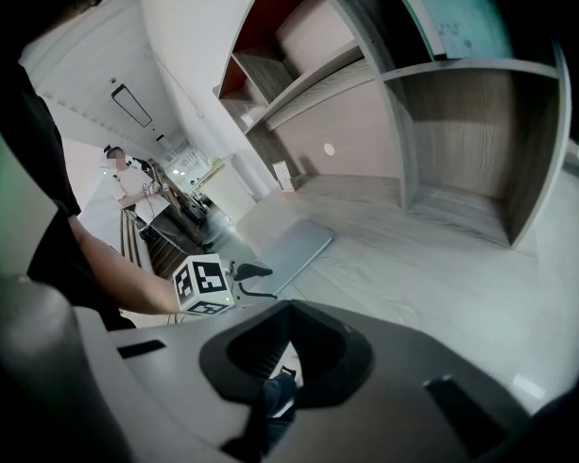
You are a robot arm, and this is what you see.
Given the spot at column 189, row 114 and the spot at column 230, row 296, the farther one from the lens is the spot at column 189, row 114.
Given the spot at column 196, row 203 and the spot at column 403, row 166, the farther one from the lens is the spot at column 196, row 203.
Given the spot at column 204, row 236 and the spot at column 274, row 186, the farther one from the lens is the spot at column 204, row 236.
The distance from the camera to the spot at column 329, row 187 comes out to 0.52m.
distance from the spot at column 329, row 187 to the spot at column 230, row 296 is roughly 0.48m
